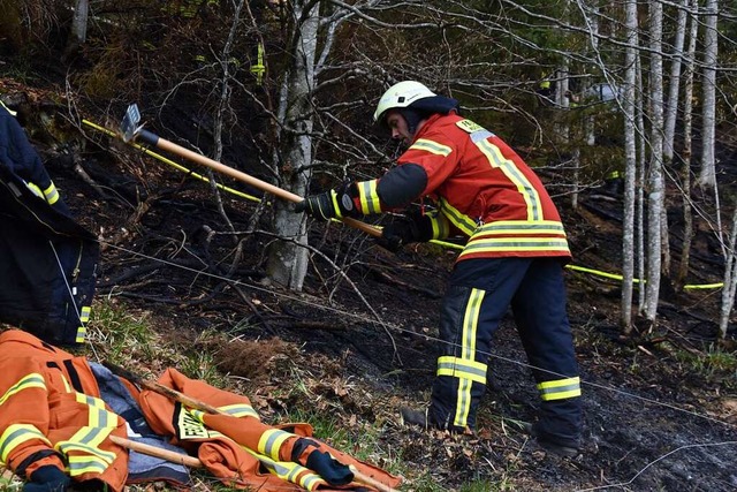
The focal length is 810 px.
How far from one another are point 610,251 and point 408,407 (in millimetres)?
6803

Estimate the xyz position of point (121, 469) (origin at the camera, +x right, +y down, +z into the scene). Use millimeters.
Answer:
(-968, 876, 3184)

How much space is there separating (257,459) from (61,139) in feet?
17.8

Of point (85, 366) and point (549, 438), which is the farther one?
point (549, 438)

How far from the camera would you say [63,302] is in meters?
4.45

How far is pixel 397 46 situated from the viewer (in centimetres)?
668

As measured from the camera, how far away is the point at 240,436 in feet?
11.7

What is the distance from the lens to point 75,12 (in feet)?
28.7

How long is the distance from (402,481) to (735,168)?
544 inches

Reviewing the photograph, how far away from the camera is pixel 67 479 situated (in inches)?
116

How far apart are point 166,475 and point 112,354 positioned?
145 cm

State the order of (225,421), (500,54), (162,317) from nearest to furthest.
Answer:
(225,421) → (162,317) → (500,54)

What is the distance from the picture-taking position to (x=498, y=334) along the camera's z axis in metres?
7.21

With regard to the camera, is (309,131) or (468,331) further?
(309,131)

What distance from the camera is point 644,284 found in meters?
8.63

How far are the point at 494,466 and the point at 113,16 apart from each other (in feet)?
22.8

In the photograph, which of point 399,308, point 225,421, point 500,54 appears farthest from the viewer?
point 500,54

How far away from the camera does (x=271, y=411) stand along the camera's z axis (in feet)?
14.6

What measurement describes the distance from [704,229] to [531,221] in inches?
346

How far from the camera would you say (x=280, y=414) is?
4.43m

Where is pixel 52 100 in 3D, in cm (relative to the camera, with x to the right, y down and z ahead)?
(-307, -141, 789)

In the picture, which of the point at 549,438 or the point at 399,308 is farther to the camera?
the point at 399,308

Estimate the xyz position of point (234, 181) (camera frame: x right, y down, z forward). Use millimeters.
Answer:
(-1490, -716, 9023)
